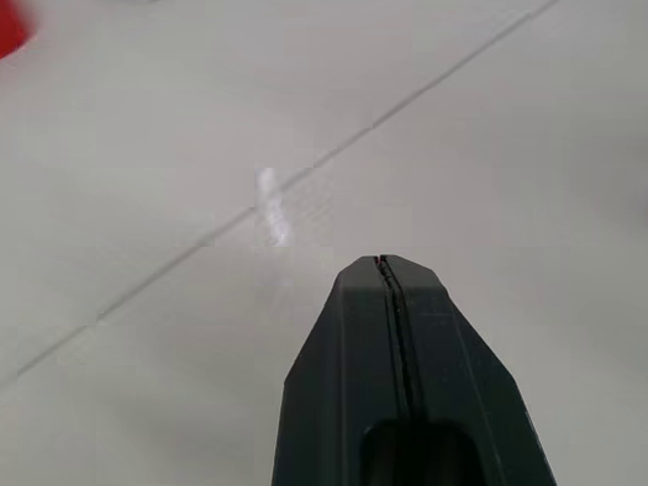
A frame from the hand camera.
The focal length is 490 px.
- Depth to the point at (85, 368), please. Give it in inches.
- About 6.8 inches
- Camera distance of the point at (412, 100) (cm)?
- About 27.6 centimeters
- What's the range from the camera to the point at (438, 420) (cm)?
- About 5.8 centimeters
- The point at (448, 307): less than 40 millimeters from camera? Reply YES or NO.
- NO
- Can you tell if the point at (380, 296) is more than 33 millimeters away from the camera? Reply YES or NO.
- YES
